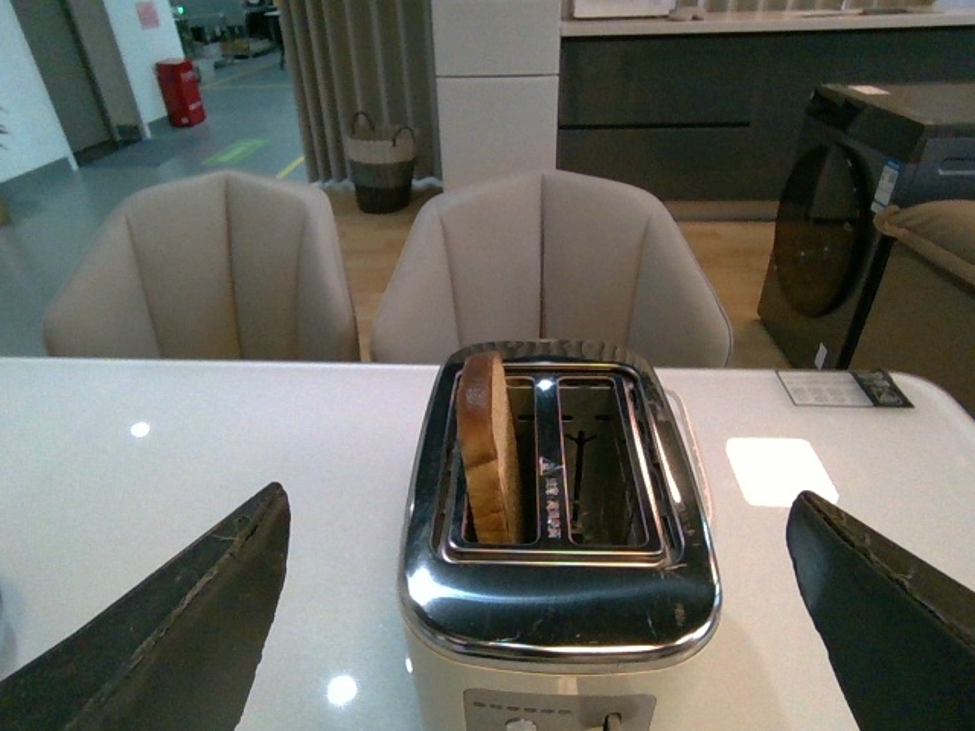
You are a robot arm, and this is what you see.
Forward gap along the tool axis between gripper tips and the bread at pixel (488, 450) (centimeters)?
Close to 17 cm.
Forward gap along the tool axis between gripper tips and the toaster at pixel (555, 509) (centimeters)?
Close to 16 cm.
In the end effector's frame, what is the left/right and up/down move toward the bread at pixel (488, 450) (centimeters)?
Shift 1 cm left and 12 cm down.
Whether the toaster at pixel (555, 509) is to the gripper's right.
yes
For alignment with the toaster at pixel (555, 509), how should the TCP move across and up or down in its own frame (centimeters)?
Move 3 cm right and 15 cm down.
